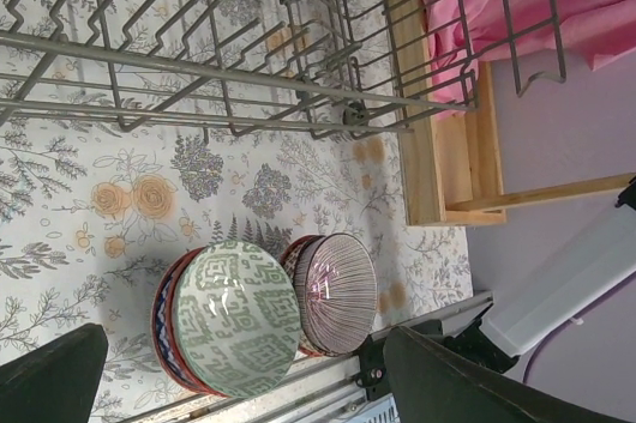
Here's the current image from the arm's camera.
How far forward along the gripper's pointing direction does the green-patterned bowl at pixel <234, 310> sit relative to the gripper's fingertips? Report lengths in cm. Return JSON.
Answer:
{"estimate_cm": 14.9}
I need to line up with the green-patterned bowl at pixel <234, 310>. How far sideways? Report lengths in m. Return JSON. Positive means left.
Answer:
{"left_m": 0.014}
